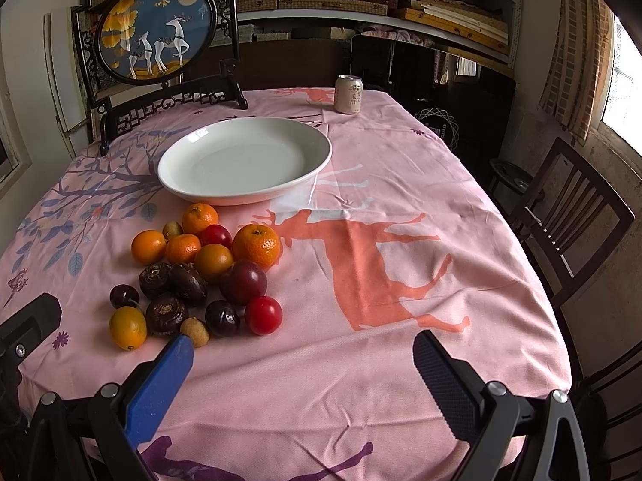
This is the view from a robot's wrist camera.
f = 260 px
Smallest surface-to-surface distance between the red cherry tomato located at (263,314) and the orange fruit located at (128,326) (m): 0.088
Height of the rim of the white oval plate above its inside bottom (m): 0.029
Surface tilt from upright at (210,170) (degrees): 88
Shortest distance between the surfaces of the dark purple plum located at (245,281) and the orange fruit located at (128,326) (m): 0.073
